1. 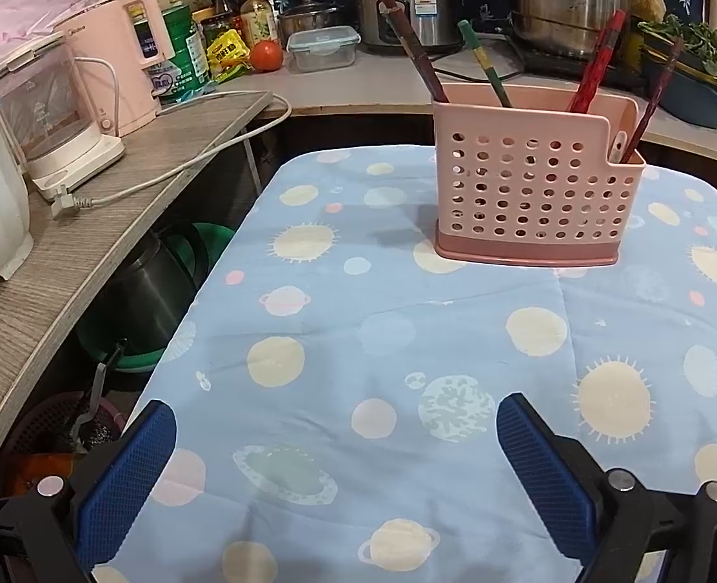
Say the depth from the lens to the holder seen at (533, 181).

About 11.0 in.

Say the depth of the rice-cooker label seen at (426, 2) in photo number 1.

About 25.4 in.

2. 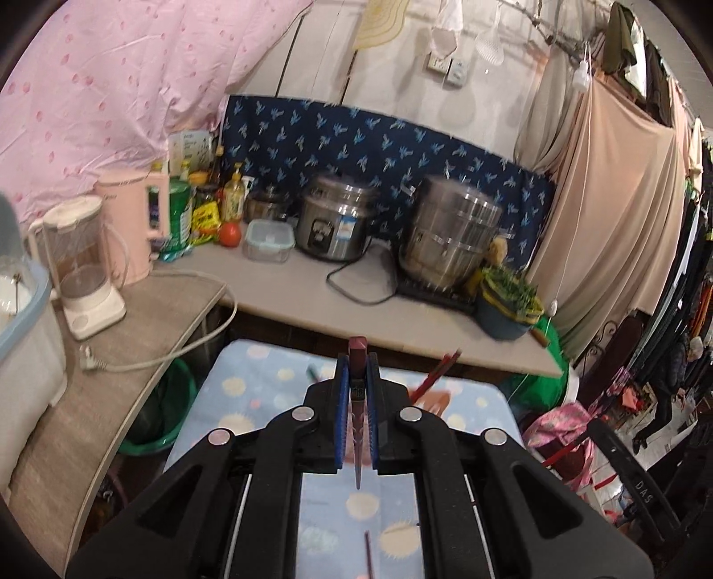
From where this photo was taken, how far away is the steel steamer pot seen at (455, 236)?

About 28.3 in.

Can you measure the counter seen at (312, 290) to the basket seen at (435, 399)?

About 17.7 in.

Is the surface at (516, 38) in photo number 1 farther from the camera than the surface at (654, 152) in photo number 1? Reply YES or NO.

YES.

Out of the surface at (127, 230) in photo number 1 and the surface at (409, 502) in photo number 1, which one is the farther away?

The surface at (127, 230) in photo number 1.

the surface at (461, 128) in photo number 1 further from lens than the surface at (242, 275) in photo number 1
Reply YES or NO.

NO.

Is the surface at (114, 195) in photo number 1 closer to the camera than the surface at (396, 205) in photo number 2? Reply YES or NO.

YES.

